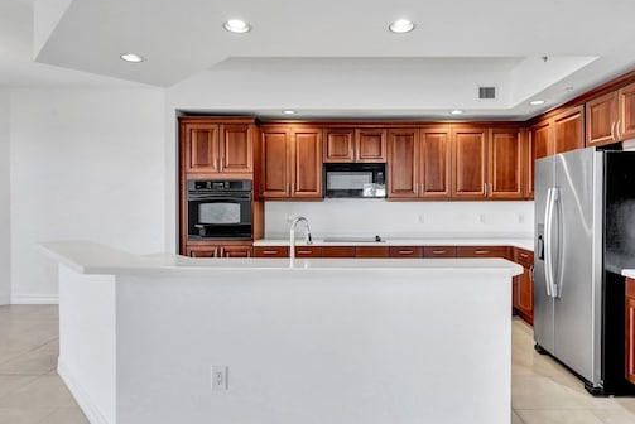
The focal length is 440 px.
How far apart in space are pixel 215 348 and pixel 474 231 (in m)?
4.04

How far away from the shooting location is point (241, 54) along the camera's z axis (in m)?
3.02

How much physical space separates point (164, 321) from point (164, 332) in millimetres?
58

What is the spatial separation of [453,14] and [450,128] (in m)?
2.90

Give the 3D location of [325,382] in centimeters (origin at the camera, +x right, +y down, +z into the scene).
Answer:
(4, 88, 229)

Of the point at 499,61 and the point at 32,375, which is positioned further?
the point at 499,61

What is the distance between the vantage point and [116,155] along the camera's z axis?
540 centimetres

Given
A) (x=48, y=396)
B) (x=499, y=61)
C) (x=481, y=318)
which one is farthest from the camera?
(x=499, y=61)

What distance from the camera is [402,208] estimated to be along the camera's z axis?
18.1ft

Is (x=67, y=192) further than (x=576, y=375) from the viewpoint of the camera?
Yes

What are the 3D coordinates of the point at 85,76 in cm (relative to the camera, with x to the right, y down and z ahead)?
(-243, -143, 490)

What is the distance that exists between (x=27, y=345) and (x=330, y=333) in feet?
10.8

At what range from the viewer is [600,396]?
2.92m

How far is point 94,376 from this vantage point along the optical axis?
110 inches

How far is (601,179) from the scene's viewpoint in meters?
2.92

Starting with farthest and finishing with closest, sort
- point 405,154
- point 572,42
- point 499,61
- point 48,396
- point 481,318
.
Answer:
point 405,154 > point 499,61 > point 48,396 > point 572,42 > point 481,318

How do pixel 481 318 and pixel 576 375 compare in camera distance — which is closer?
pixel 481 318

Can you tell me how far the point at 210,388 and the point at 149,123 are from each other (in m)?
3.85

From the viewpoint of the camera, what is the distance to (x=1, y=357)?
3.88m

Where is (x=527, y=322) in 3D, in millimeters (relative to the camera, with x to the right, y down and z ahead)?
(2282, 1201, 4674)

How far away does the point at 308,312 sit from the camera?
90.5 inches

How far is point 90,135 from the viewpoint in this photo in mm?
5432

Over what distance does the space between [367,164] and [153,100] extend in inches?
103
